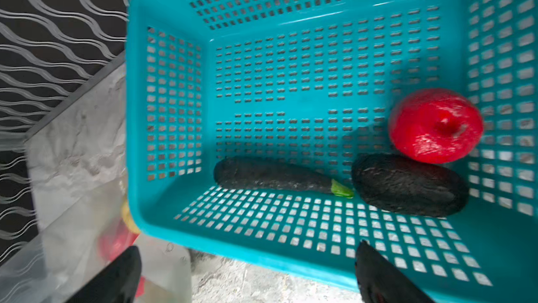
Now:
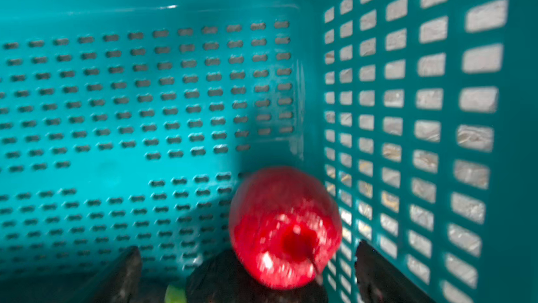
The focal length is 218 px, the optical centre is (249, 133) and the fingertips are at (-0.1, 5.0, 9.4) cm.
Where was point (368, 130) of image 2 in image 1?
[507, 68]
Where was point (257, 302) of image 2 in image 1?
[409, 168]
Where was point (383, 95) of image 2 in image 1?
[518, 40]
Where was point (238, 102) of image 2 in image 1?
[395, 60]
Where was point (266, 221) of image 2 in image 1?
[422, 107]
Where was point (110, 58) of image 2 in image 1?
[316, 40]
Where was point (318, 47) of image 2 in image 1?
[464, 16]
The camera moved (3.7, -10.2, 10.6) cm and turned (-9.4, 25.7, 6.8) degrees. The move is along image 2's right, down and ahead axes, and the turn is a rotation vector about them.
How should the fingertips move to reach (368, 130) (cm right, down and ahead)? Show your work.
Match in image 1: (507, 68)
Lens distortion: small, but non-square pixels can throw off triangulation
Estimated depth ≈ 10.4 cm
Right of the camera = (x - centre x) · depth / focal length = (368 - 249) · 10.4 / 218 = 5.7 cm
Down from the camera = (y - centre y) · depth / focal length = (130 - 133) · 10.4 / 218 = -0.1 cm
Offset = (right, down, depth) - fingertips = (5.7, -0.1, 10.4) - (-0.1, 5.0, 9.4) = (5.8, -5.1, 1.0) cm
Is that point where the fingertips would close? no
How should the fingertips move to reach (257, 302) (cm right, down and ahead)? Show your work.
Match in image 1: (409, 168)
Lens distortion: small
Corrected for the turn = (409, 168) rotated by (9.4, -25.7, -6.8) degrees = (290, 118)
Shift in y = 118 - 302 = -184 px
Pixels from centre = 118 - 133 = -15 px
Depth = (focal length · move down - pixels from centre · move ahead) / shift = (218 · (-10.2) - (-15) · 10.6) / (-184) = (-2223.6 - (-159)) / (-184) = -2064.6 / (-184) = 11.2 cm
Right of the camera ≈ 0.4 cm
Down from the camera ≈ 8.1 cm
Offset = (right, down, depth) - fingertips = (0.4, 8.1, 11.2) - (-0.1, 5.0, 9.4) = (0.5, 3.1, 1.8) cm
Is that point where the fingertips would close? no
